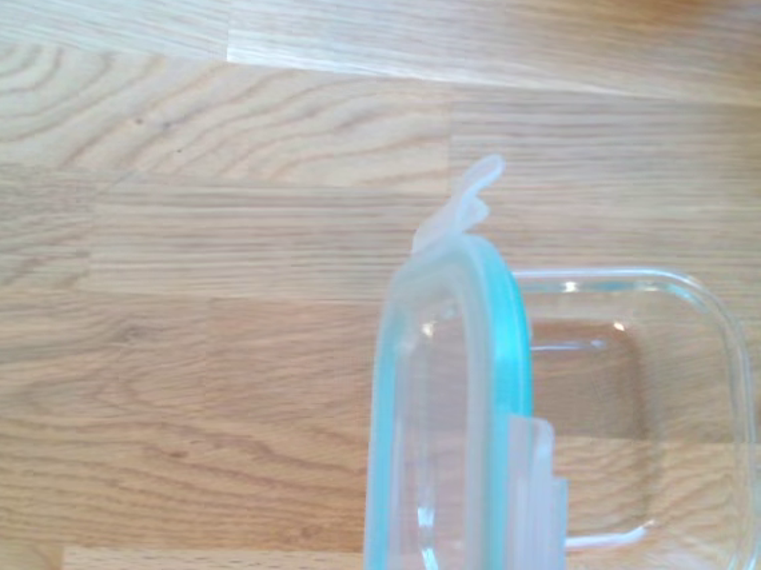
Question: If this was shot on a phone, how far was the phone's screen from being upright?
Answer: roughly 80°

